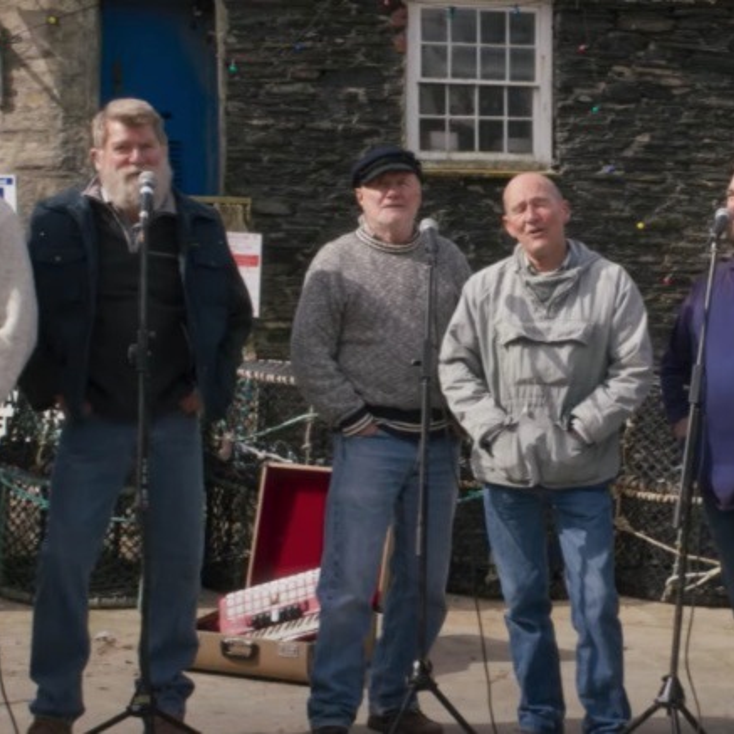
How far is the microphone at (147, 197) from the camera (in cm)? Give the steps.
Opposite edges: (146, 170), (146, 216)
Physical size across the line of sight ≈ 11.9 cm
Size in the image = 216 − 170 = 46 px
Focal length ≈ 1700 px
Distance from the camera = focal length × physical size / size in the image = 1700 × 11.9 / 46 = 439.8 cm
